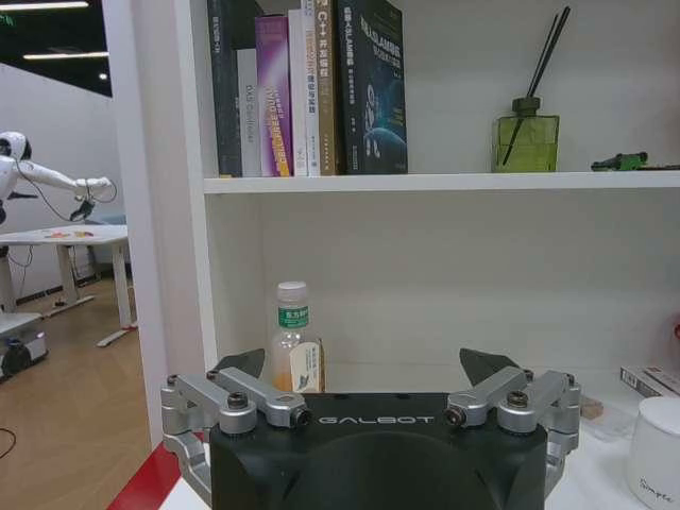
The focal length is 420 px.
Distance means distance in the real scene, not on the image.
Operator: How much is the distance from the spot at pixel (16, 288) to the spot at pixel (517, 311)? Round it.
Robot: My estimate is 4.59 m.
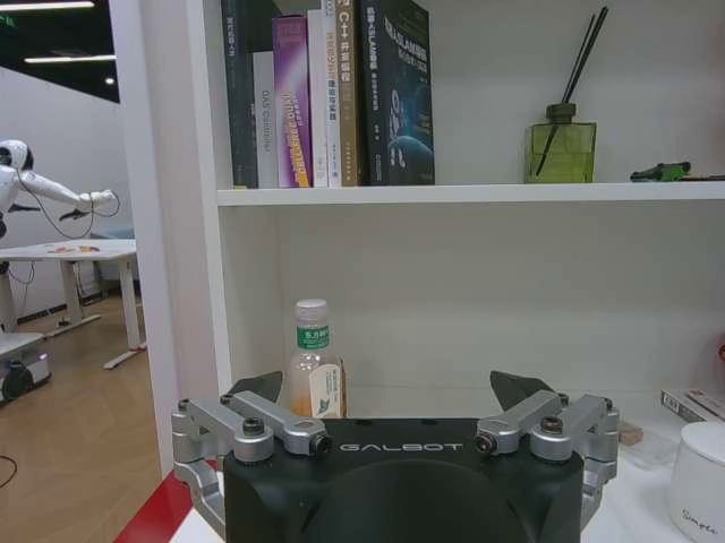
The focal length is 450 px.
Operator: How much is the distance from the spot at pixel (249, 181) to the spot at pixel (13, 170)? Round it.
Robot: My estimate is 2.78 m.
